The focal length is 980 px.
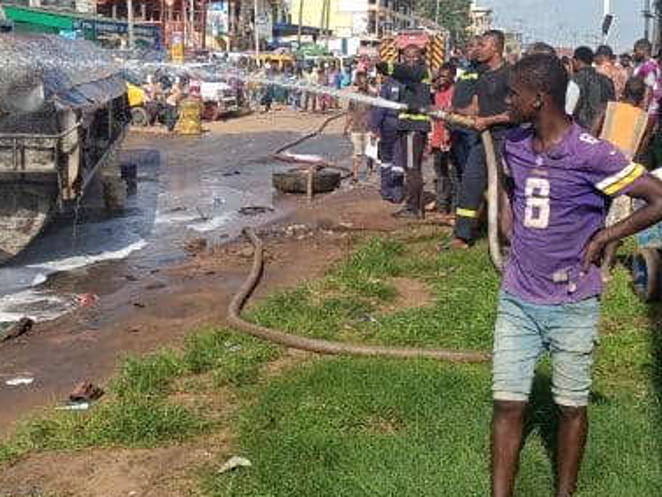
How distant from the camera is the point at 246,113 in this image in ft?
120

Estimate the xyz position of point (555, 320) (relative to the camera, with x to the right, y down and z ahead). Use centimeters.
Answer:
(84, 27, 368)

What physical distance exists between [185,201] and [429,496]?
12176 millimetres

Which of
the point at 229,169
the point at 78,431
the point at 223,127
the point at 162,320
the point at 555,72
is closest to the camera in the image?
the point at 555,72

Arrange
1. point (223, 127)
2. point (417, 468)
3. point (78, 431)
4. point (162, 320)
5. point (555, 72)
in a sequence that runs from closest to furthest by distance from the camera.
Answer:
point (555, 72) → point (417, 468) → point (78, 431) → point (162, 320) → point (223, 127)

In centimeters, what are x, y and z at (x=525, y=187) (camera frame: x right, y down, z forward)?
(73, -23, 371)

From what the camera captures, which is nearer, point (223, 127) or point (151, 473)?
point (151, 473)

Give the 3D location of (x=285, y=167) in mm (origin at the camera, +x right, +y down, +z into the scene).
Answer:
(-932, -1654, 20012)

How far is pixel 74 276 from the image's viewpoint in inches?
408

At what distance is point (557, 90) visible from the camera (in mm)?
3612

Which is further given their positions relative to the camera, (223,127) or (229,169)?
(223,127)

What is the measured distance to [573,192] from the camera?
3.62m

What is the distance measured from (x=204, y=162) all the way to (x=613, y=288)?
1467 centimetres

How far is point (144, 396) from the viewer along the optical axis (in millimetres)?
5638

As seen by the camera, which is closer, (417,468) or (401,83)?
(417,468)

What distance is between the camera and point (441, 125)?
36.3ft

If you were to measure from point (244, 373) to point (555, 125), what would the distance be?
2.92 m

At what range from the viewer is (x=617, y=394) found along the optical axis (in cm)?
535

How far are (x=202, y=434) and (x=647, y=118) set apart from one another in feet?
16.9

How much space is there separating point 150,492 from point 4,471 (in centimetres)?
84

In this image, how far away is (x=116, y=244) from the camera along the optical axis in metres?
12.1

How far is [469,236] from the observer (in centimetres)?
874

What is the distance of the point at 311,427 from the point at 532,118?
6.62ft
